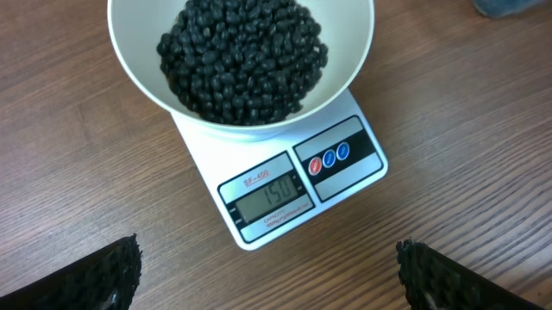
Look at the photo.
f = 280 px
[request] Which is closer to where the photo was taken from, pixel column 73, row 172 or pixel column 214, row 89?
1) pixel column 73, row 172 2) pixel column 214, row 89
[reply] 2
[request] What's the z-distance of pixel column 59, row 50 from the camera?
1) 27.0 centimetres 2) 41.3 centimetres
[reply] 1
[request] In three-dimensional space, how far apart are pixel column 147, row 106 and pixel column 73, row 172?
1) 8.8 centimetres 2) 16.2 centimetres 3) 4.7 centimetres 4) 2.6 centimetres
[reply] 1
